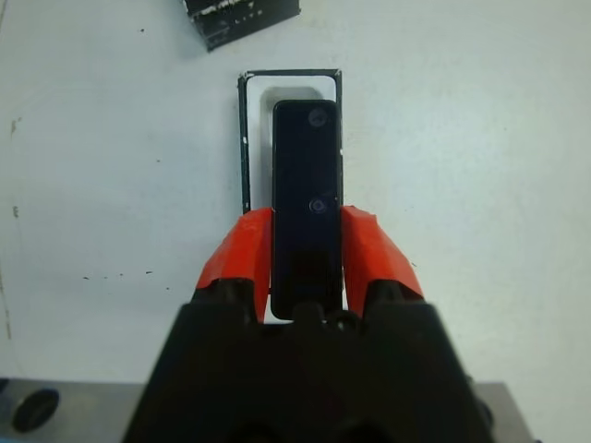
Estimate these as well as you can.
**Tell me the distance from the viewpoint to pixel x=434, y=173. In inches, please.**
Looks like 6.0 inches.

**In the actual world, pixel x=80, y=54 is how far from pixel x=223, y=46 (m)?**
roughly 0.080 metres

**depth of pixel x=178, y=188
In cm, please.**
15.4 centimetres.

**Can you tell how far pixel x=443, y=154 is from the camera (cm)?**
15.1 centimetres.

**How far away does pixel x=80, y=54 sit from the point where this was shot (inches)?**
The depth is 5.8 inches.

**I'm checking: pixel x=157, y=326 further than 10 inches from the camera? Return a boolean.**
False

